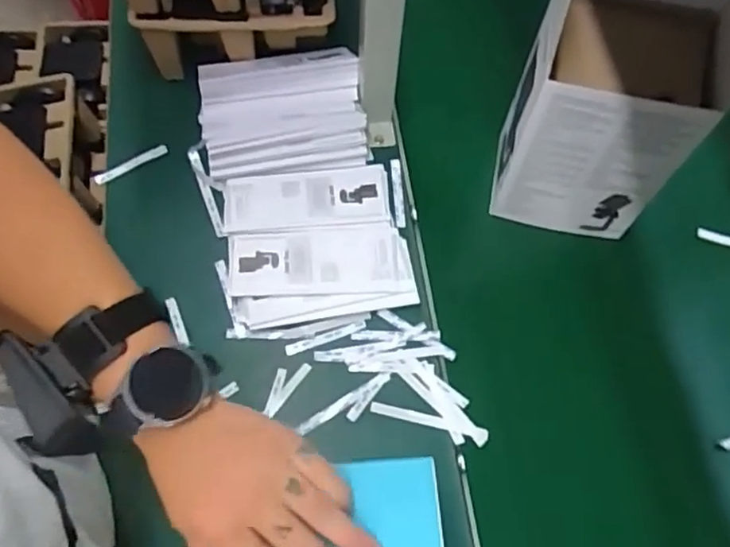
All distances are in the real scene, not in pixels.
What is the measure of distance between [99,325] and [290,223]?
1.127 ft

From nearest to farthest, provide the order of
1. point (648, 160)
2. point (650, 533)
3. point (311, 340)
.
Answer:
1. point (648, 160)
2. point (311, 340)
3. point (650, 533)

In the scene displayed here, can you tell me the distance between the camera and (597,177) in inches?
24.17

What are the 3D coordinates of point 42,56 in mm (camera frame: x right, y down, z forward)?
(-554, -373, 1065)

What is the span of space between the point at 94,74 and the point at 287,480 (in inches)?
36.47

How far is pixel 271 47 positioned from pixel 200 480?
21.98 inches

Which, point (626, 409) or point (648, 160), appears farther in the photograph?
point (626, 409)

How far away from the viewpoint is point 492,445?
85.0cm

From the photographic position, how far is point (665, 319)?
0.815m

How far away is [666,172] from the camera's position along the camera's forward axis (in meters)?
0.581

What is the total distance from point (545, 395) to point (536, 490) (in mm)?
124

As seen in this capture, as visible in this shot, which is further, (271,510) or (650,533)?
(650,533)

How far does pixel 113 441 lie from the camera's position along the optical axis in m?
0.589

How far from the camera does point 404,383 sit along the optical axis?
638mm

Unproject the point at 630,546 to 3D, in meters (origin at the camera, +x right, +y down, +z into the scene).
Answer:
(0.318, 0.327, 0.744)

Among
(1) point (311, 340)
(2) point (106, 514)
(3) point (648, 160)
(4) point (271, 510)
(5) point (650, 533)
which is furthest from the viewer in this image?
(5) point (650, 533)

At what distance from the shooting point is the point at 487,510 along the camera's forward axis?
819mm

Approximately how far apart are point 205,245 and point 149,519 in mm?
439

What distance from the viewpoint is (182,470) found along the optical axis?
0.355 m

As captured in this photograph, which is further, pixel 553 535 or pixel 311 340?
pixel 553 535

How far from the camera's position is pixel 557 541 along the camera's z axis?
2.543ft

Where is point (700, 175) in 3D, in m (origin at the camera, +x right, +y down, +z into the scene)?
(0.466, -0.136, 0.862)

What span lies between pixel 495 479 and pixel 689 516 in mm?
230
